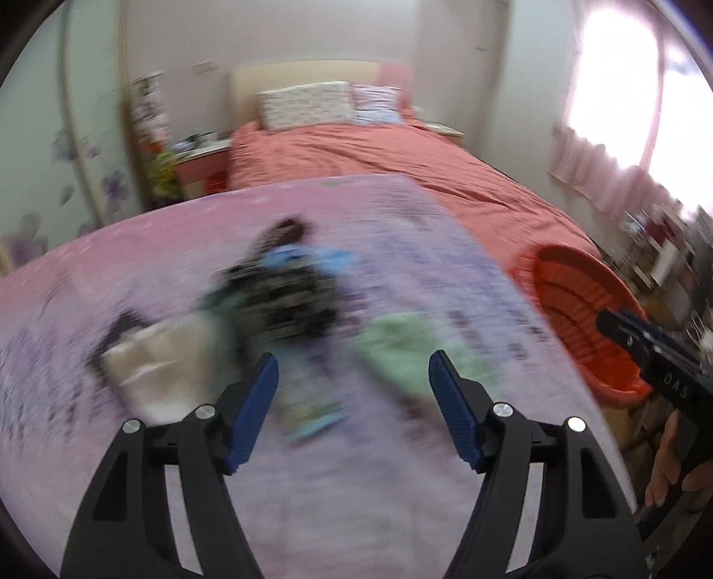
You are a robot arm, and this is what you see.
I'm trying to figure out if the spot at pixel x=337, y=112 or the spot at pixel x=274, y=498 is closer to the camera. Which? -> spot at pixel x=274, y=498
Which object lies further away from the lens, the shiny cream packet @ x=152, y=370 or the spot at pixel x=393, y=401? Don't guess: give 'not visible' if it isn't shown. -> spot at pixel x=393, y=401
